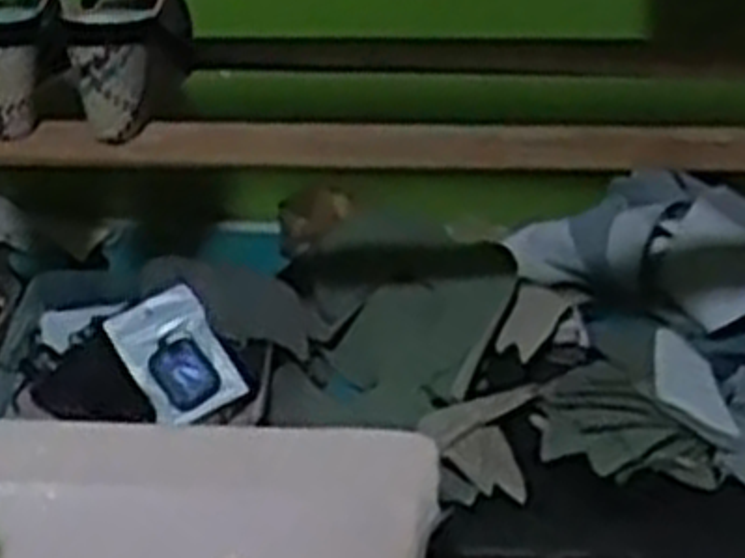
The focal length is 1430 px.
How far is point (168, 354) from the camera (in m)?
1.034
